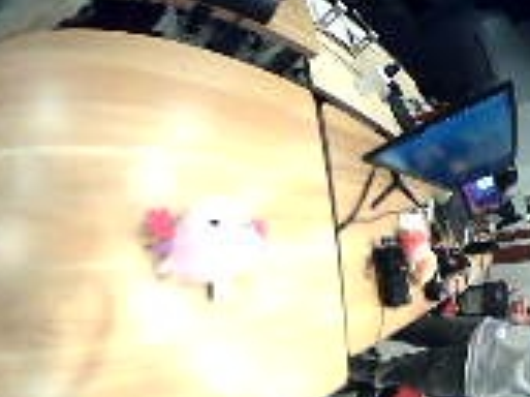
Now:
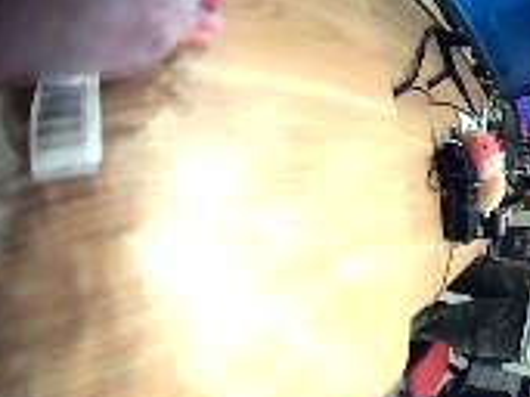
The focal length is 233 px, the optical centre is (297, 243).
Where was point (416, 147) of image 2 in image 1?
[357, 253]
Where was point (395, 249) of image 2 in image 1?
[332, 315]
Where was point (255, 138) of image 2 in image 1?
[274, 277]
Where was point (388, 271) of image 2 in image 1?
[329, 325]
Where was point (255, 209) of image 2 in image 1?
[274, 301]
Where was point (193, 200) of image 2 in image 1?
[256, 299]
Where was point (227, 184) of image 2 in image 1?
[266, 294]
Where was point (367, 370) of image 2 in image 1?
[320, 373]
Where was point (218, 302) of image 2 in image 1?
[261, 331]
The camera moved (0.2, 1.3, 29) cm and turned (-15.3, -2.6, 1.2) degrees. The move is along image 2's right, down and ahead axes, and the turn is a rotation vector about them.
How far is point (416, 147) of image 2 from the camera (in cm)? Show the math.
Same point in image 1: (357, 253)
Lens distortion: too large to triangulate
Estimated depth: about 33.7 cm
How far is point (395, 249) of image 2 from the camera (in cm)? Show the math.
Same point in image 1: (332, 315)
Lens distortion: small
With the camera's turn undone = (332, 315) rotated by (15.3, 2.6, -1.2) degrees = (342, 250)
Disparity in x = 342 - 395 = -53 px
Pixels from centre = 342 - 297 = 45 px
Depth = (focal length * move right - pixels from centre * move ahead) / disparity = (233 * 0.2 - 45 * 29) / (-53) = (46.6 - 1305) / (-53) = -1258.4 / (-53) = 23.7 cm
